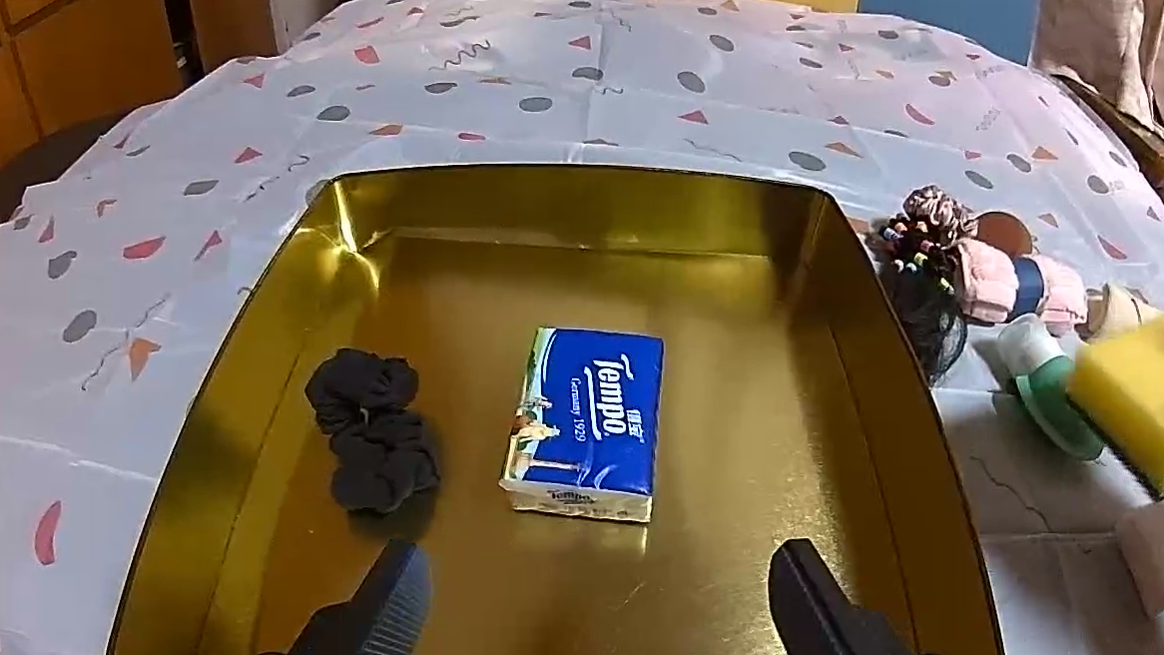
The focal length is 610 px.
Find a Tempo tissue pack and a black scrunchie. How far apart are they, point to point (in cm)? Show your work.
Tempo tissue pack: at (583, 423), depth ~ 22.1 cm
Black scrunchie: at (373, 428), depth ~ 22.6 cm
Offset in the image plane ~ 8.1 cm
Depth offset = 22.6 - 22.1 = 0.5 cm
Total distance = sqrt(offset in the image plane**2 + depth offset**2) = sqrt(8.1**2 + 0.5**2) = 8.1 cm
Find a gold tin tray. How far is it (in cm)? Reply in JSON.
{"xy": [892, 383], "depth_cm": 24.0}
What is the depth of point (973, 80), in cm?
60.1
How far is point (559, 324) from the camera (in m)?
0.299
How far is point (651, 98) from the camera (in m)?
0.502
